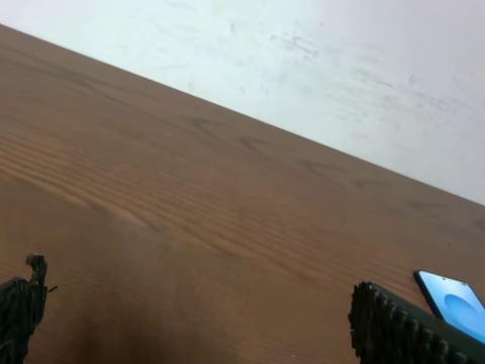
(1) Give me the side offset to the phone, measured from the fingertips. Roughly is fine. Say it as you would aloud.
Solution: two hundred eighty-eight millimetres right
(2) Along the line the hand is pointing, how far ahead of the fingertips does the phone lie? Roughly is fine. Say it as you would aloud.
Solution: one hundred ninety-four millimetres
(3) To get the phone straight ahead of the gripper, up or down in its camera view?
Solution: down
